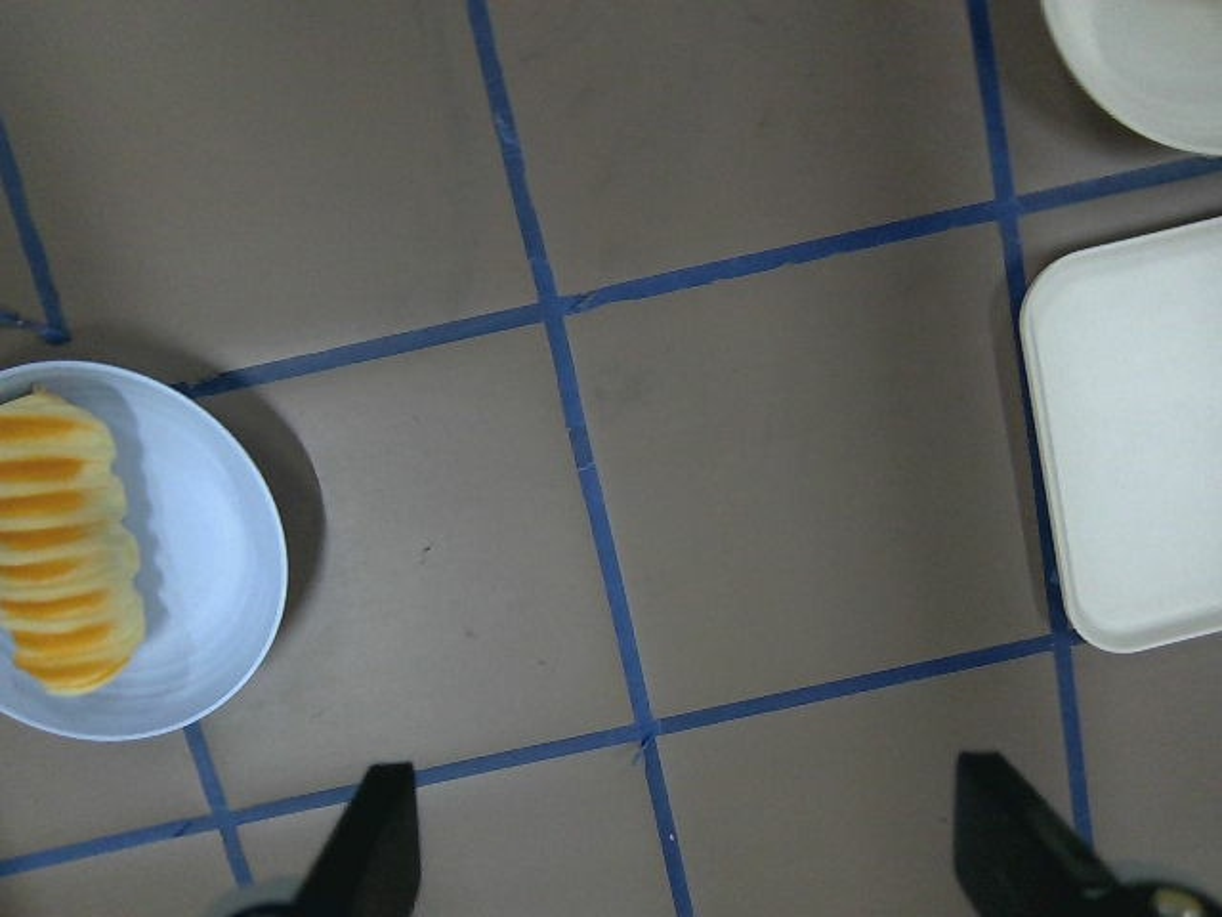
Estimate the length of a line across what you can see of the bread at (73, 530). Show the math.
Actual size ≈ 14.7 cm
Endpoints: (73, 405), (73, 696)
Apparent size = 696 - 405 = 291 px
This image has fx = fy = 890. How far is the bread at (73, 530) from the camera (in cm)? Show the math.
Distance from the camera = focal length × actual size / apparent size = 890 × 14.7 / 291 = 45.0 cm
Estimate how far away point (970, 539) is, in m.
0.49
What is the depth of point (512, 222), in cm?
44.7
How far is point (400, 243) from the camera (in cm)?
44.8
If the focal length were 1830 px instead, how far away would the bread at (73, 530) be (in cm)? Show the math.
Distance from the camera = focal length × actual size / apparent size = 1830 × 14.7 / 291 = 92.4 cm
